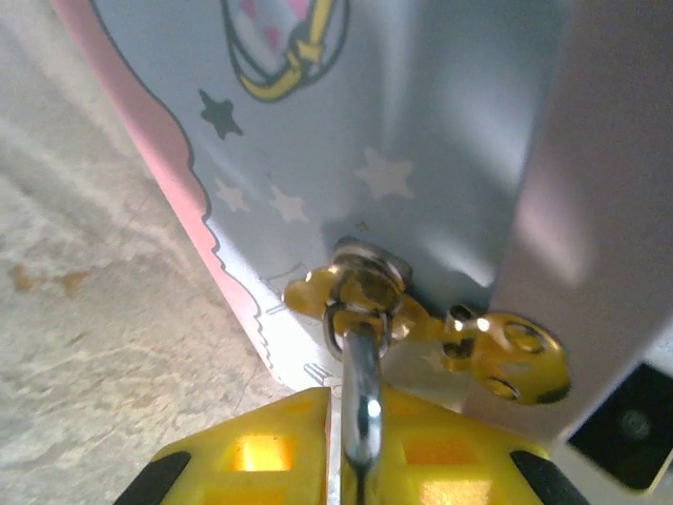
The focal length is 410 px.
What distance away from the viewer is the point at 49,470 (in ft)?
0.26

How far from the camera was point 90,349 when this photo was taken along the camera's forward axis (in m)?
0.08

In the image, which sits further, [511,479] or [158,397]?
[158,397]

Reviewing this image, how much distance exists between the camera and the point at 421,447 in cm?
6.7

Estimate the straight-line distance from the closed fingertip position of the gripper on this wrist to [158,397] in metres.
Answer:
0.04

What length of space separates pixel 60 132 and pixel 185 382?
0.219 feet

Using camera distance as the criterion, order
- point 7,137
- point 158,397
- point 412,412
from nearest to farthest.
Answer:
point 7,137 → point 412,412 → point 158,397

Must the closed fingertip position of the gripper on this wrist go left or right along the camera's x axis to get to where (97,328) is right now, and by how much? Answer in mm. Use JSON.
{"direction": "left", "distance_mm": 47}

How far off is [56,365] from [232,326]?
0.151ft

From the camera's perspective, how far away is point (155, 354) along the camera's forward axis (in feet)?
0.30

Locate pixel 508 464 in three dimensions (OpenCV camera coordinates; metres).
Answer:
(0.024, 0.030, 0.058)

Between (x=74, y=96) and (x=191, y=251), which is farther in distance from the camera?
(x=191, y=251)

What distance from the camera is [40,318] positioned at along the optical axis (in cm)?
6.7

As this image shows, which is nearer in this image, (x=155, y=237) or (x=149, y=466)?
(x=149, y=466)

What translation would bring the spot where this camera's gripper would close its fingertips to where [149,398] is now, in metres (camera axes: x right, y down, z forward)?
(-0.046, -0.001, 0.002)

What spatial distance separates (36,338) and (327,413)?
0.05 m

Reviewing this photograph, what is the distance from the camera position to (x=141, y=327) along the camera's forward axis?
85 mm

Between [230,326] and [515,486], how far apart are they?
0.08 metres

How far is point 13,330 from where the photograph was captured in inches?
2.50

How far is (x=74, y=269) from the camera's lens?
0.07 metres

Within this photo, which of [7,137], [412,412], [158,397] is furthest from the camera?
[158,397]

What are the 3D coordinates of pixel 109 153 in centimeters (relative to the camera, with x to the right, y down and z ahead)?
(-3.8, -1.6, 6.7)

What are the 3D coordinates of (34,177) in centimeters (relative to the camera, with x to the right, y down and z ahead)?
(-4.4, -1.1, 5.9)

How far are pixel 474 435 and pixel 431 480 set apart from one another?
0.01 metres

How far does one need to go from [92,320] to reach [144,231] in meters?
0.02

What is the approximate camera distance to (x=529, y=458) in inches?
2.35
